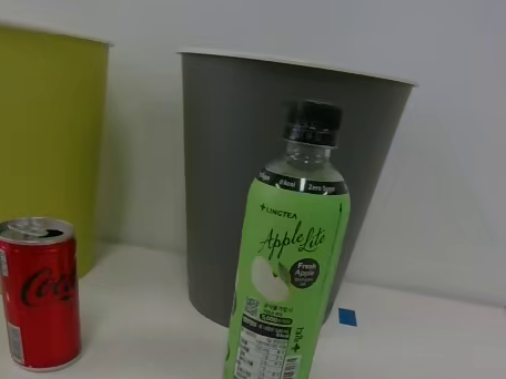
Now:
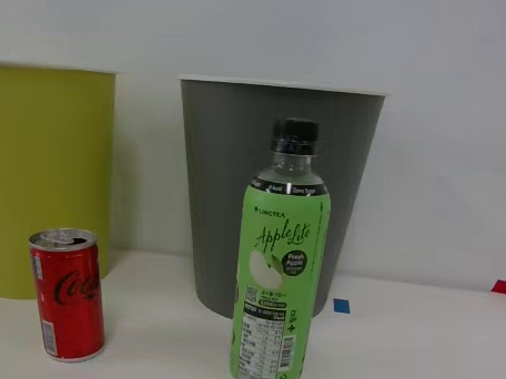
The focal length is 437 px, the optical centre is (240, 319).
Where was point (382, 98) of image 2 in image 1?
[410, 86]
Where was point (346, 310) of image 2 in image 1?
[352, 322]
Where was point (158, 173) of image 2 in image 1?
[153, 161]
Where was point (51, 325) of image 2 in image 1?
[18, 329]
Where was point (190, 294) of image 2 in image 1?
[182, 296]
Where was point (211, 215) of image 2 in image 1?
[209, 210]
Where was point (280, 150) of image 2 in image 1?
[294, 138]
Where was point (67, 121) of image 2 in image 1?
[49, 94]
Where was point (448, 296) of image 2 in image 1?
[461, 311]
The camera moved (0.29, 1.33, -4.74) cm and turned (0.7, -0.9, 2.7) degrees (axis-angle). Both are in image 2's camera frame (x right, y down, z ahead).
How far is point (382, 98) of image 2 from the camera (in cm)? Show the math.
Match in image 1: (410, 86)
Lens distortion: small
Without the rotation = (410, 86) rotated by (-0.7, 0.9, -2.7) degrees = (406, 84)
Parallax in x = 406 - 382 = 24 px
Pixels from centre = 406 - 240 = 166 px
Depth = (focal length × move right - pixels from centre × move ahead) / parallax = (437 × 0.29 - 166 × (-4.74)) / 24 = (126.73 - (-786.84)) / 24 = 913.57 / 24 = 38.1 cm
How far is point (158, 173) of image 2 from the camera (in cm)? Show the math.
Match in image 1: (153, 161)
Lens distortion: small
Without the rotation = (153, 161) rotated by (-0.7, 0.9, -2.7) degrees = (153, 172)
Parallax in x = 153 - 158 = -5 px, too small to triangulate
Estimated depth ≈ 57.9 cm
